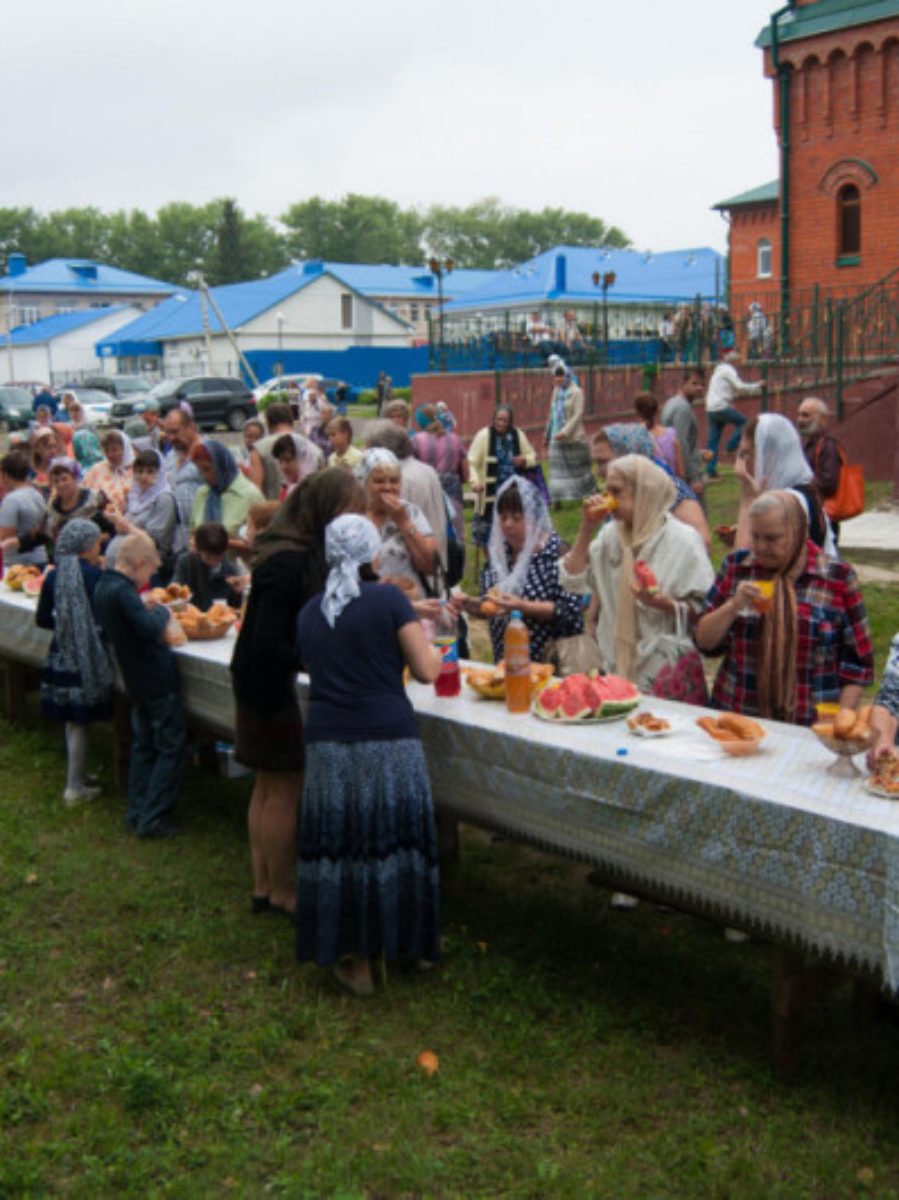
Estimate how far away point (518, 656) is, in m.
4.953
